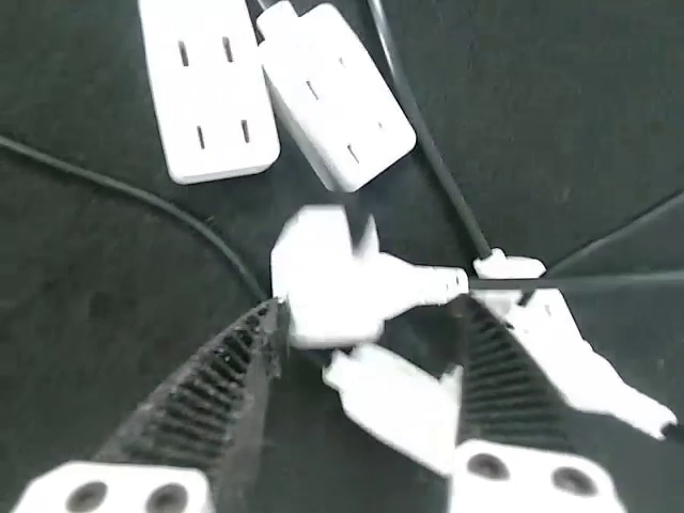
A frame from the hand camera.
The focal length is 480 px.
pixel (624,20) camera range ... 197mm.
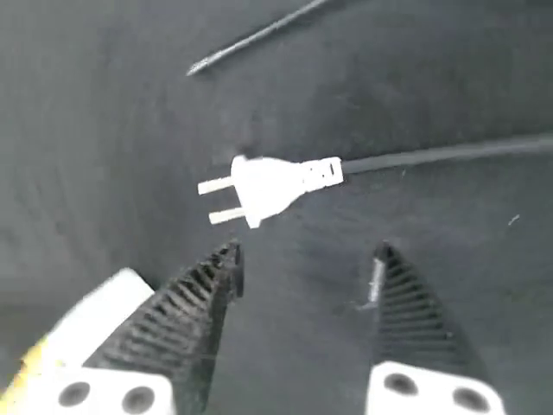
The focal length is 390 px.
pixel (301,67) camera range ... 133mm.
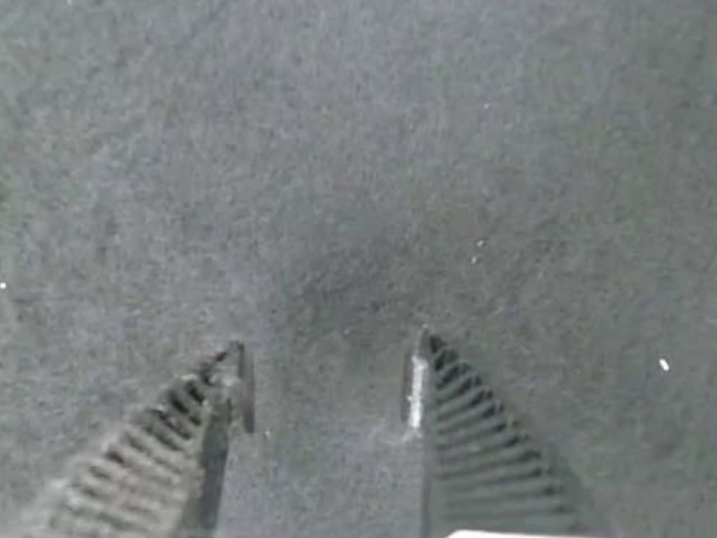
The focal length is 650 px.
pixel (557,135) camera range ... 130mm.
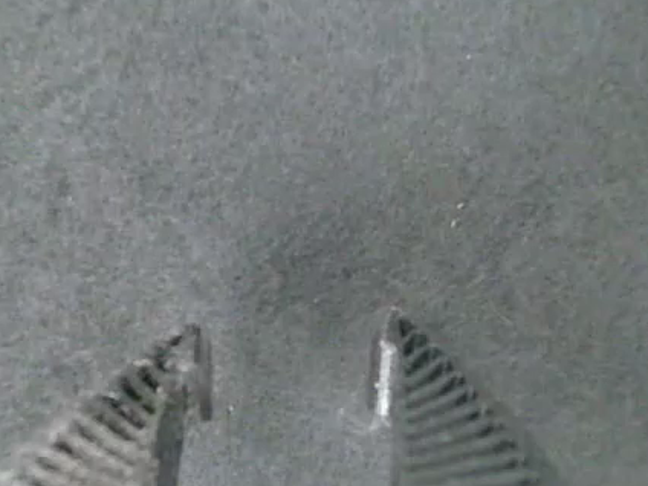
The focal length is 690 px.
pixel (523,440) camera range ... 94mm.
